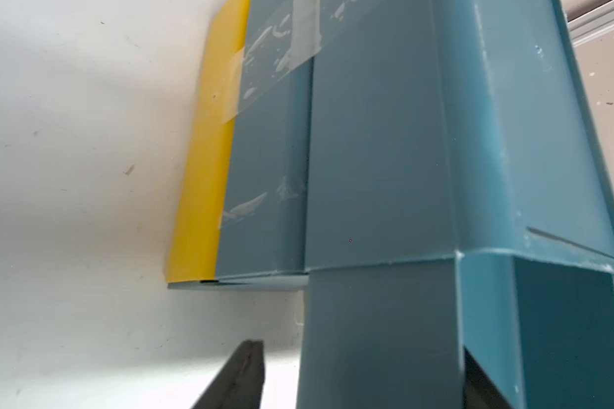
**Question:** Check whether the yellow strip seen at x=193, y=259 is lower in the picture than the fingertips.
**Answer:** no

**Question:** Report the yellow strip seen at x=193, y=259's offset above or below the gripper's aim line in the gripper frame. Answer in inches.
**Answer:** 1.8 down

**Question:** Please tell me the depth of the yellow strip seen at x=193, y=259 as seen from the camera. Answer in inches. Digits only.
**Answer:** 7.6

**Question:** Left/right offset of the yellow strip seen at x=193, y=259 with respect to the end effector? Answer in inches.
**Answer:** 3.6 to the left

